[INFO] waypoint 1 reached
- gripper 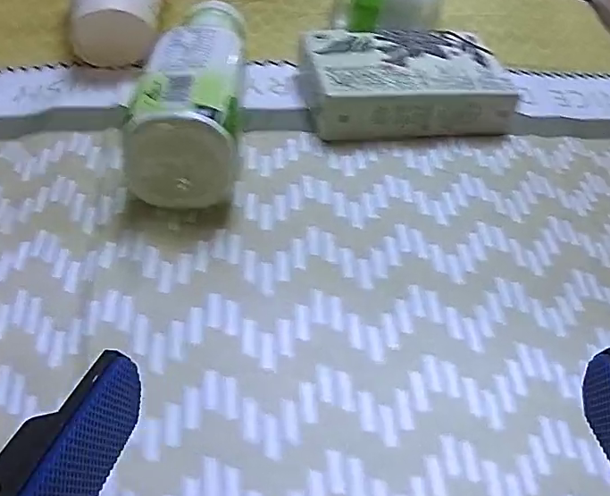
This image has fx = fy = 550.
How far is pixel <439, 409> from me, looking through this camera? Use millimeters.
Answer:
193 mm
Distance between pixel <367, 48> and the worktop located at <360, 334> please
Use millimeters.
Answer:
172 mm
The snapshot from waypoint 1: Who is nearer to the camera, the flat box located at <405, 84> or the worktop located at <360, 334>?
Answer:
the worktop
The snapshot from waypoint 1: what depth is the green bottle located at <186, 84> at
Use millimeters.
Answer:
219 mm
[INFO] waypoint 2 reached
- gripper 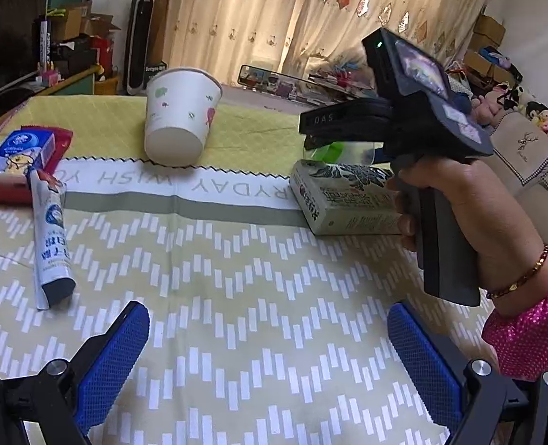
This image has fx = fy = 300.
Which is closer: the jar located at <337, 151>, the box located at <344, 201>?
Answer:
the box
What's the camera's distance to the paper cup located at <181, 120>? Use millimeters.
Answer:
228 mm
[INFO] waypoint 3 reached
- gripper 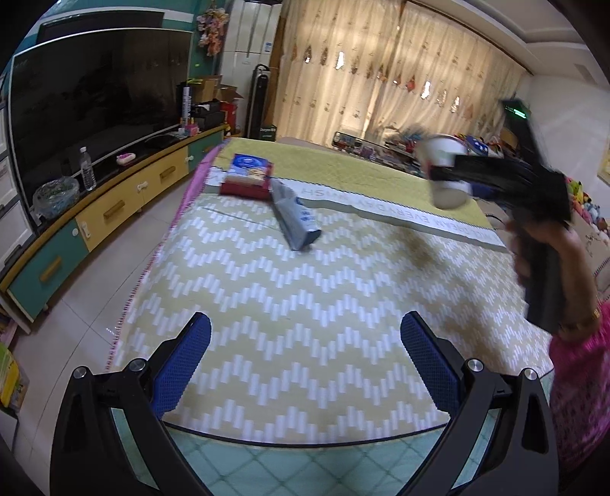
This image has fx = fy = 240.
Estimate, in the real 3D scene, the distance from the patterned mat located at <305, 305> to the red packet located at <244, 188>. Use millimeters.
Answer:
176 mm
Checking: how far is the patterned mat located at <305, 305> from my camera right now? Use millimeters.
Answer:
196 mm
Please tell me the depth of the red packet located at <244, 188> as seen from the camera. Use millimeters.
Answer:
290 mm
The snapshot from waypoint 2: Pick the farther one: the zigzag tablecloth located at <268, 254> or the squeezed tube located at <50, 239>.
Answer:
the zigzag tablecloth
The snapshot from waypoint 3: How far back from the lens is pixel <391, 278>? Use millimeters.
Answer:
241 mm
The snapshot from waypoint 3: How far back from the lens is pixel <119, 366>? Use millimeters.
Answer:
117 mm
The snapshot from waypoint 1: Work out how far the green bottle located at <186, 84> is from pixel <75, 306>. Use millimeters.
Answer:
101 mm
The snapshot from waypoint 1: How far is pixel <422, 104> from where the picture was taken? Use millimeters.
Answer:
279 mm
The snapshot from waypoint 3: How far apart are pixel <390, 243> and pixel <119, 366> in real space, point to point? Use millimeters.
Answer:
317 mm
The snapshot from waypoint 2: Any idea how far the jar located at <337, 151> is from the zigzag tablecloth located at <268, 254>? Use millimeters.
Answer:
150 mm
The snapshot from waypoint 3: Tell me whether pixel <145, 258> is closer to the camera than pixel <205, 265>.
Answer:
no
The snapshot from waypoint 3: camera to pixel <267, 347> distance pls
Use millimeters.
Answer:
161 mm
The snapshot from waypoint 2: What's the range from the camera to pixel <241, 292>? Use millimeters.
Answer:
185 mm
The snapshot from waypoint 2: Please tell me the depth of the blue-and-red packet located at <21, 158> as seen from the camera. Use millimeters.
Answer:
173 mm
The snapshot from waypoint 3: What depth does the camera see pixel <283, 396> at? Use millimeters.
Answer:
137 mm
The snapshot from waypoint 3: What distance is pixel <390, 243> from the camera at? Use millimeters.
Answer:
290 mm
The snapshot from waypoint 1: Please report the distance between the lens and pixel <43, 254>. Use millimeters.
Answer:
221 mm
